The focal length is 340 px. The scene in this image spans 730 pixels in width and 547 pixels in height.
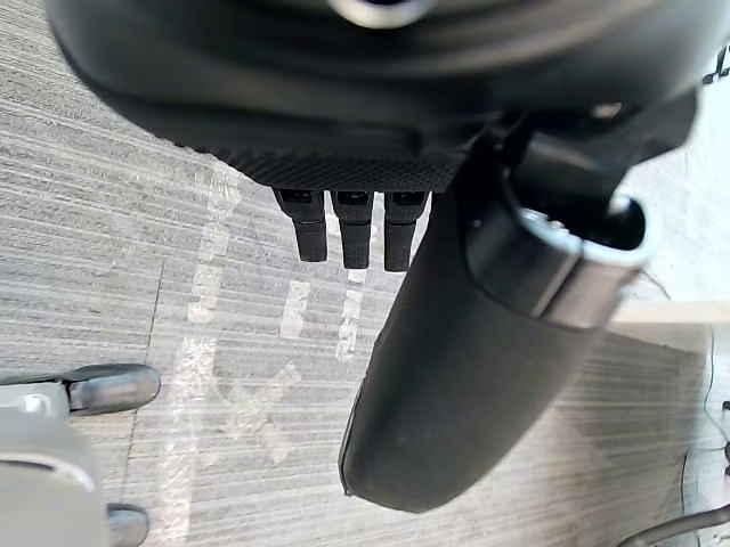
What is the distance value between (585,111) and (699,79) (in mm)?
16

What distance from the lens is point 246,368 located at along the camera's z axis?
60.4 cm

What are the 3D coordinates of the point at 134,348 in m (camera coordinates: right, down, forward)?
(-0.369, 0.093, 0.508)

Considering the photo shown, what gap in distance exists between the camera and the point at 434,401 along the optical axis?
63 millimetres

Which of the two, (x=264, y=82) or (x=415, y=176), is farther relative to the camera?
(x=415, y=176)

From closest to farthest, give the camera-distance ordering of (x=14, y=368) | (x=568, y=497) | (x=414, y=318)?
(x=414, y=318), (x=14, y=368), (x=568, y=497)

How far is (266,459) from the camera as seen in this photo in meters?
0.613

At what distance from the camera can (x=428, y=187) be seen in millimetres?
81

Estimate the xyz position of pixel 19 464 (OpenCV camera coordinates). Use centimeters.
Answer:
(-19.9, 9.9, 18.0)

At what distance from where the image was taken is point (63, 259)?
1.545 feet

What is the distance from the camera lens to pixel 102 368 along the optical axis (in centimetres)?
49.0

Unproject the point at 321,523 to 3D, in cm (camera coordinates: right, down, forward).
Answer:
(-11.3, 46.3, 65.5)

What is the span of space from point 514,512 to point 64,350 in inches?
42.17

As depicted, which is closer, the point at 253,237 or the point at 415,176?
the point at 415,176

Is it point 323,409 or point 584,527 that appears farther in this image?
point 584,527

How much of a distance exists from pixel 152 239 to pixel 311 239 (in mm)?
495

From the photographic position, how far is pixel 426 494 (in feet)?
0.247

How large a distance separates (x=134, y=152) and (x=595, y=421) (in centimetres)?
144.5

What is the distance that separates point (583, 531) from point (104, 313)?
4.662ft

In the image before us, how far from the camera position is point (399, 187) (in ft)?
0.267

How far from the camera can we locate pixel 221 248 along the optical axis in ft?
1.894

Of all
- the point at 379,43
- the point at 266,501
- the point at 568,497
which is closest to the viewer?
the point at 379,43

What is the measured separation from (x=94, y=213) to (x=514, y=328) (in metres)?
0.628
